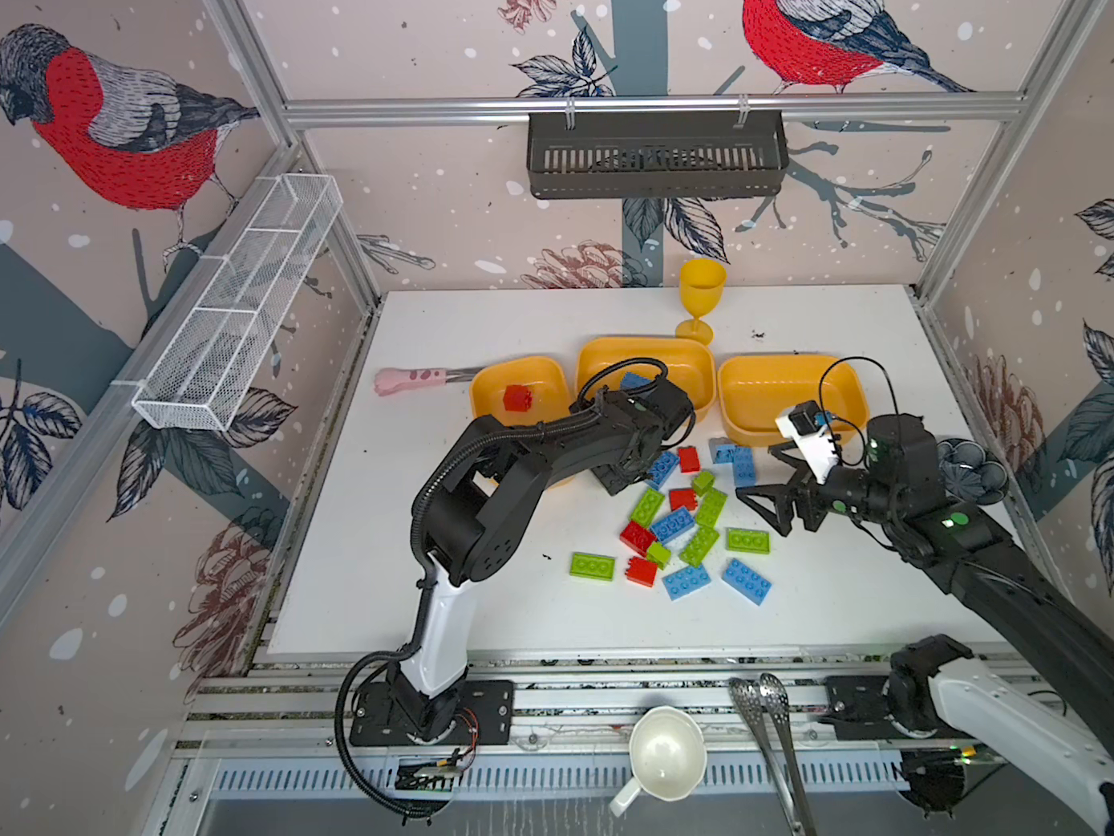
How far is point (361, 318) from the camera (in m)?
1.28
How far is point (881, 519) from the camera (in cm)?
65.3
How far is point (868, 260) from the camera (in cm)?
124.0
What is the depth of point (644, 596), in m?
0.84
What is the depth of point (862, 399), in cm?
99.6
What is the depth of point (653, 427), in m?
0.72
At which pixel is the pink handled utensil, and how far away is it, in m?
(387, 379), 1.069 m
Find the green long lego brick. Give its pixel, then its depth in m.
(694, 550), 0.872 m
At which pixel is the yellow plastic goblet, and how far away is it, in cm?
(701, 281), 107.0 cm
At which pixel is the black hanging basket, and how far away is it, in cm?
(637, 154), 110.0 cm
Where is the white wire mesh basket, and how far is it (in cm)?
(262, 269), 85.0 cm
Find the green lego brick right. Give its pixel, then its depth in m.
(748, 541), 0.890 m
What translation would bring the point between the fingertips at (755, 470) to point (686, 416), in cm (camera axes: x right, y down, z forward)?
-8.8, -6.7, 4.1
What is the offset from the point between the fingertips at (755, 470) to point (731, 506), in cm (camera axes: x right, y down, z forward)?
-0.3, 9.0, 15.1
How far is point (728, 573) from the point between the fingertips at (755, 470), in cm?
18.0
